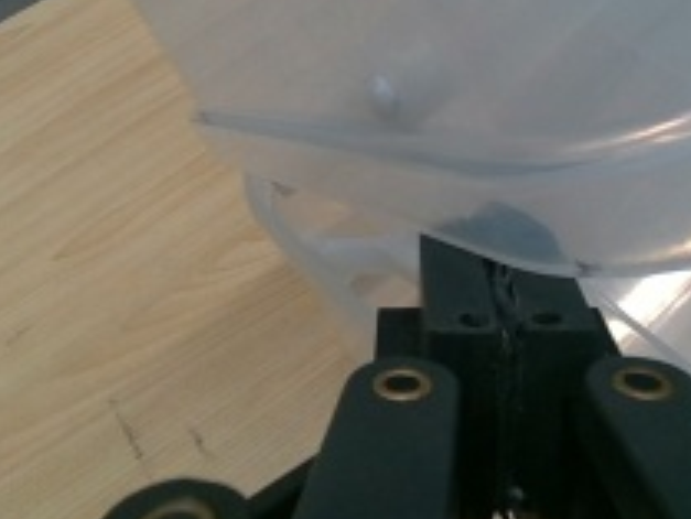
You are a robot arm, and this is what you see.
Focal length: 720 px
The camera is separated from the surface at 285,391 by 282 mm.
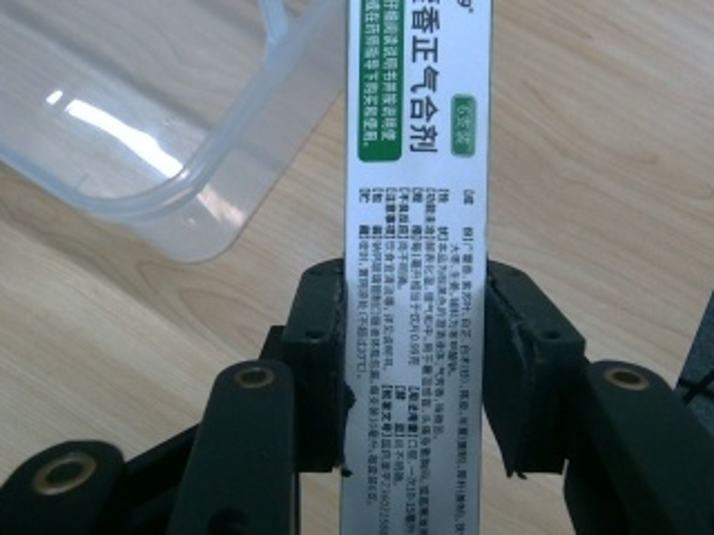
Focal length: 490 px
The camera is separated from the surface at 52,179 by 176 mm.
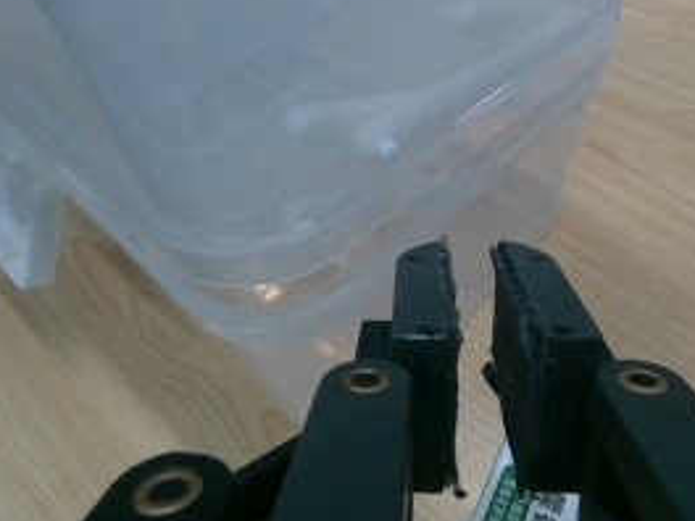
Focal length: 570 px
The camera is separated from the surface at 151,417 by 254 mm.
